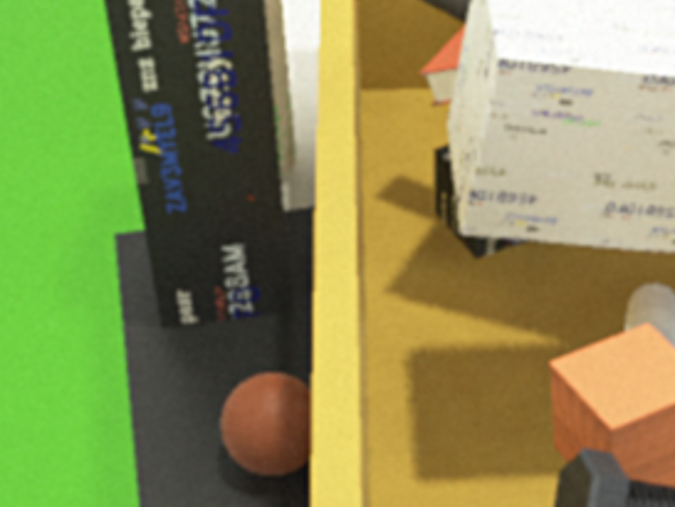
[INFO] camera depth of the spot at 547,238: 52 cm
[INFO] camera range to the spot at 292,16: 90 cm
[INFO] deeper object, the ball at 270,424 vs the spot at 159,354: The spot at 159,354
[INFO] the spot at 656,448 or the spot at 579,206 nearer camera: The spot at 656,448
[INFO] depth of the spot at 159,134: 62 cm
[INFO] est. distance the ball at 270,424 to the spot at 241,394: 2 cm
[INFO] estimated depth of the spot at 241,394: 60 cm
